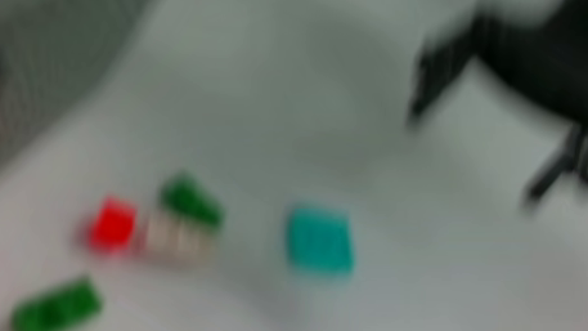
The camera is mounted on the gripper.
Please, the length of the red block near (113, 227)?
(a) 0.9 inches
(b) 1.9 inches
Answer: a
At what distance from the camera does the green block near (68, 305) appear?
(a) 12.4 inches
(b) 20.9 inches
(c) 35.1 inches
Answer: a
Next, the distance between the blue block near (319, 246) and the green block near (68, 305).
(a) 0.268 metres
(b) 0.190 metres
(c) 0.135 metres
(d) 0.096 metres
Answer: c
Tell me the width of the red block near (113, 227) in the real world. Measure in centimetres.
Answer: 1.7 centimetres.
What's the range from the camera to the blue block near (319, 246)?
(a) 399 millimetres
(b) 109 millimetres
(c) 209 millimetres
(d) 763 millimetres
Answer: a
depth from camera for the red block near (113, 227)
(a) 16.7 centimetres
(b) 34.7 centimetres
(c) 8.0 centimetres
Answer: b
